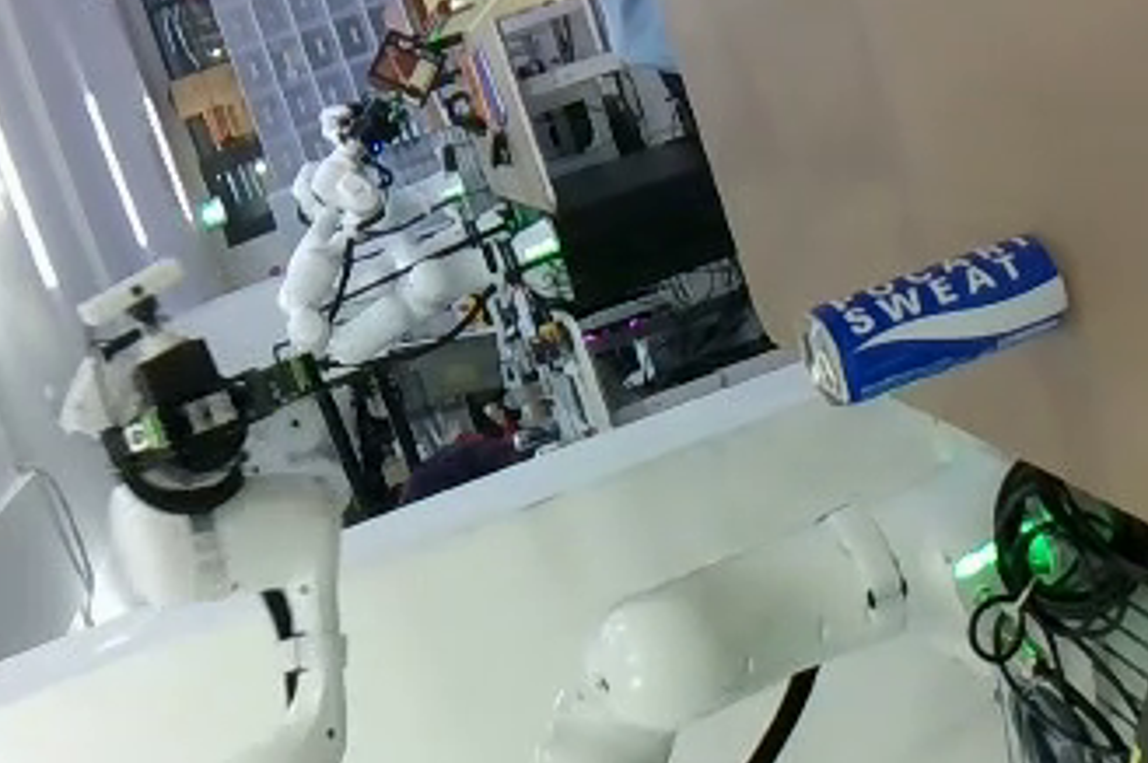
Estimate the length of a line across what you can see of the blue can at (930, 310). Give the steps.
Actual span ≈ 4.9 cm
Endpoints: (917, 274), (951, 366)
Apparent span = √((951 − 917)² + (366 − 274)²) = 98 px
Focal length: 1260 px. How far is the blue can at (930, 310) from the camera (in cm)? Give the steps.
Depth = focal length × actual span ÷ apparent span = 1260 × 4.9 ÷ 98 = 63.0 cm
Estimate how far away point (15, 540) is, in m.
3.65
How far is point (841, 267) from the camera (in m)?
0.89
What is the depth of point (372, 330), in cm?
312.8
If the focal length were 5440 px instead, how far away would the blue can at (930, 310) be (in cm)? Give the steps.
Depth = focal length × actual span ÷ apparent span = 5440 × 4.9 ÷ 98 = 272.0 cm
